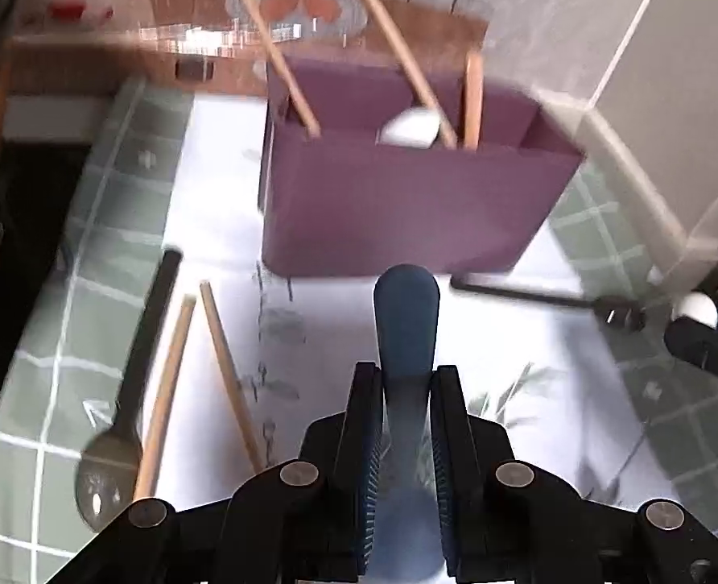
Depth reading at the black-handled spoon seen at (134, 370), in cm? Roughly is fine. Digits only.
23
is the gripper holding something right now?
yes, something blue
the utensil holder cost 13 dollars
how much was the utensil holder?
13 dollars
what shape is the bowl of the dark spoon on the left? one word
oval
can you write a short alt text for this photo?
A robot gripper holds a blue utensil in front of a purple container, with chopsticks and dark utensils lying around it.
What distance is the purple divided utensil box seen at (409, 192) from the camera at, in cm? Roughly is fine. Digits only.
26
